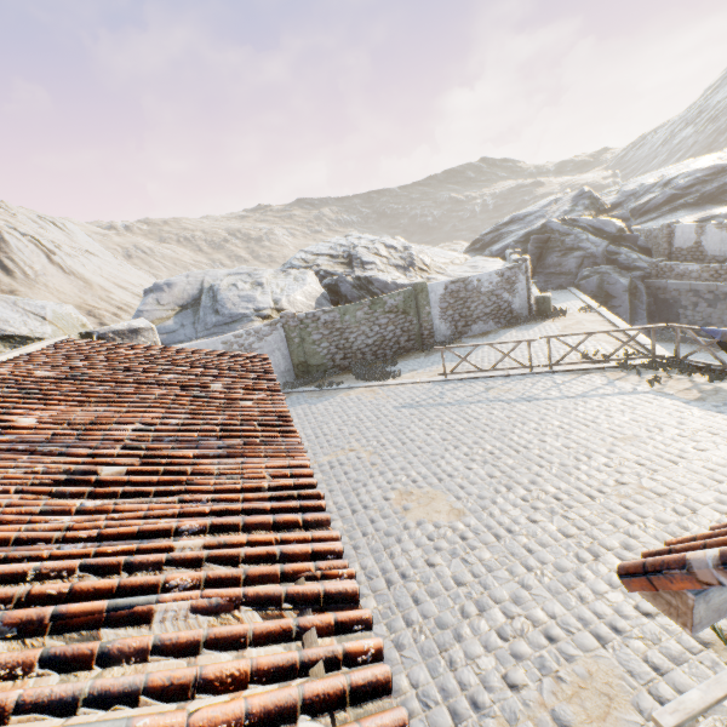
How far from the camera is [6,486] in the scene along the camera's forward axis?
280 centimetres

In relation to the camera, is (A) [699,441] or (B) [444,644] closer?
(B) [444,644]

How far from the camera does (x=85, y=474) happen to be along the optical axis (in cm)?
318

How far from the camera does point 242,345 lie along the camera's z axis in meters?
16.0

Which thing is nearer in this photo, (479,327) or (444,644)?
(444,644)

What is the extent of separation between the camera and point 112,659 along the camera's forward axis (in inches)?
69.9

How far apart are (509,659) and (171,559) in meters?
4.50

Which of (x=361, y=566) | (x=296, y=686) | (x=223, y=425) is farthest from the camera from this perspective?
(x=361, y=566)

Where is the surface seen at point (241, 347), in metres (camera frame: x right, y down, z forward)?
(-5.09, -0.70, 16.03)

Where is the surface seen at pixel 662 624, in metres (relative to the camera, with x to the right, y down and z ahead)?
(3.65, 3.19, 4.85)

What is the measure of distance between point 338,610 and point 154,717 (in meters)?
1.00

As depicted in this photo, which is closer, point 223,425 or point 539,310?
point 223,425

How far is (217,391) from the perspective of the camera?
5984 mm

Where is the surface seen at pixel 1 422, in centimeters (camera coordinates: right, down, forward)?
(-368, 59, 389)

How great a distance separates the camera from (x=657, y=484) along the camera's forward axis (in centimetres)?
717

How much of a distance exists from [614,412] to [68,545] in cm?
1104

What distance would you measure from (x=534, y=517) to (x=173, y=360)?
730cm

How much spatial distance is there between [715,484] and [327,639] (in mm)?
7988

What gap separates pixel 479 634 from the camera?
5141mm

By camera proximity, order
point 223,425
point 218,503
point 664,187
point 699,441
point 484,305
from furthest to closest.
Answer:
point 664,187 > point 484,305 > point 699,441 > point 223,425 > point 218,503

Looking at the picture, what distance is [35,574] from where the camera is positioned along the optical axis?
2113mm

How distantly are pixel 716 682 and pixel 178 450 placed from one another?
500 centimetres

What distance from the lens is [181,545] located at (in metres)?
2.51
